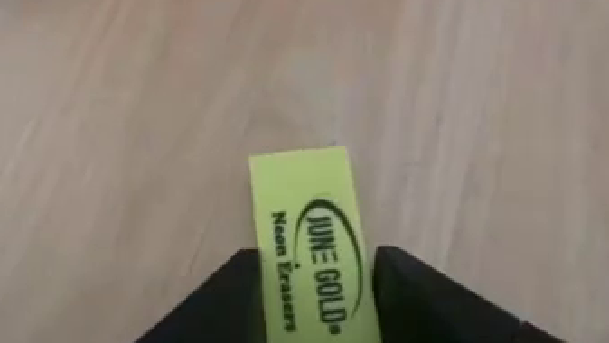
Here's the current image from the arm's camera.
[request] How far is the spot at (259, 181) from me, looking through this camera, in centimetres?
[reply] About 10.4 centimetres.
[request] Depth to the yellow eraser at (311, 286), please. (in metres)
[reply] About 0.097 metres.
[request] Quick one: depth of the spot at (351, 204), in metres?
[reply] About 0.103 metres.
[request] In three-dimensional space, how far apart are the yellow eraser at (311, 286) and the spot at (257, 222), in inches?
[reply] About 0.6 inches.
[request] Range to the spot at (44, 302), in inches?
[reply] About 4.0 inches.
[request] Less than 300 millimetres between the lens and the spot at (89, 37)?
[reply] Yep.
